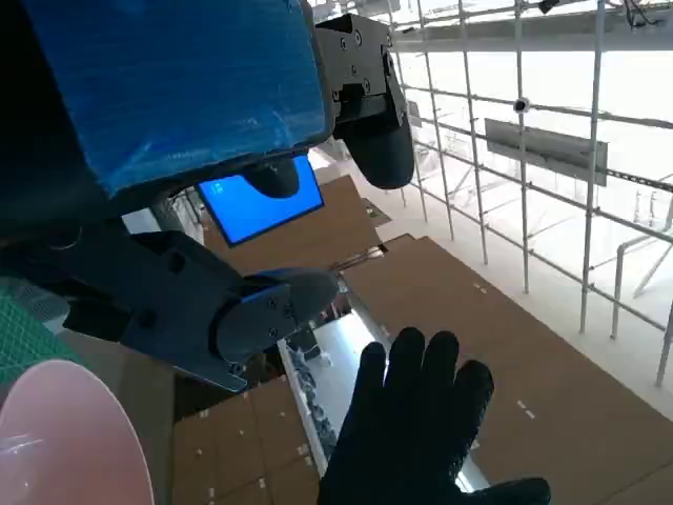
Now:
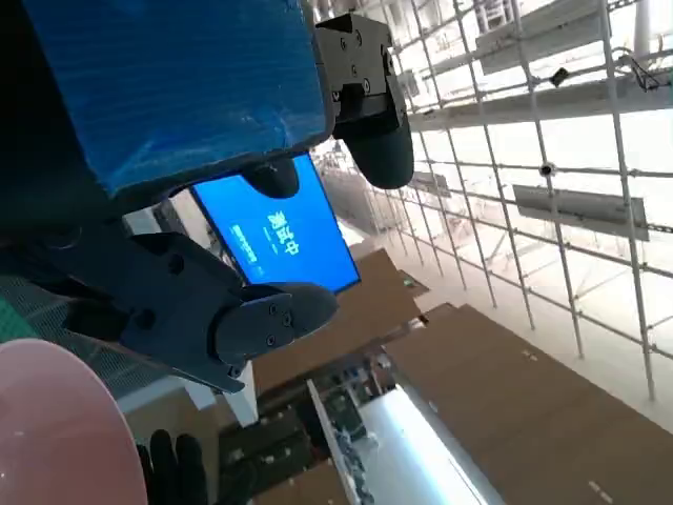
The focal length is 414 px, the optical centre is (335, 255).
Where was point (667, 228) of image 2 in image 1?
[624, 175]
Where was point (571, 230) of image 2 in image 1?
[535, 170]
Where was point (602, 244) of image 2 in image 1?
[561, 186]
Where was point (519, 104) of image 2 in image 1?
[503, 31]
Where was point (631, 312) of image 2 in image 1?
[577, 254]
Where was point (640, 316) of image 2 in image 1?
[585, 257]
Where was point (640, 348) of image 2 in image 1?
[580, 287]
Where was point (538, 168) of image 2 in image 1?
[513, 103]
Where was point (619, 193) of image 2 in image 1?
[587, 135]
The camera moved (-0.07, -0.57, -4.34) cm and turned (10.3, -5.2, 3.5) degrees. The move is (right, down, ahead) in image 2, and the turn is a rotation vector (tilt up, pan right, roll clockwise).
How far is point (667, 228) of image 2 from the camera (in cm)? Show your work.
Same point in image 1: (624, 175)
Lens distortion: small
With the camera's turn undone = (624, 175) rotated by (-10.3, 5.2, -3.5) degrees = (673, 228)
Shift in x = 673 - 667 = 6 px, too small to triangulate
Estimated depth ≈ 259.3 cm
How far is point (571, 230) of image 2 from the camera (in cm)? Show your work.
Same point in image 1: (535, 170)
Lens distortion: small
With the camera's turn undone = (535, 170) rotated by (-10.3, 5.2, -3.5) degrees = (575, 230)
Shift in x = 575 - 571 = 4 px, too small to triangulate
Estimated depth ≈ 333.3 cm
